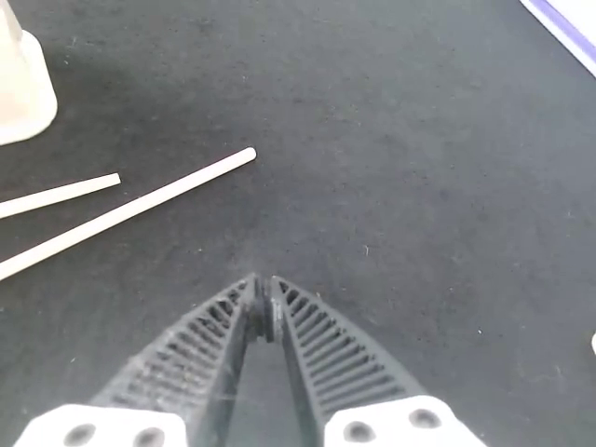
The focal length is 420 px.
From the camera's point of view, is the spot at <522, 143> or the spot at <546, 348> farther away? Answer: The spot at <522, 143>.
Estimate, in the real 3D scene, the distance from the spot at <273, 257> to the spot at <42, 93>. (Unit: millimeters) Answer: About 130 mm.
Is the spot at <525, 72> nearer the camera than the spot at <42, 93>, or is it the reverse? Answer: The spot at <42, 93>.
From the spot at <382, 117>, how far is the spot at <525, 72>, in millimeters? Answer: About 90 mm.
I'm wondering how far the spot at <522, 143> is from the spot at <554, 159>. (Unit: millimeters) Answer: About 17 mm.
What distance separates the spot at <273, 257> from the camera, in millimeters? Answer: About 179 mm.
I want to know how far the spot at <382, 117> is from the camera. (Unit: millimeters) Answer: About 213 mm.
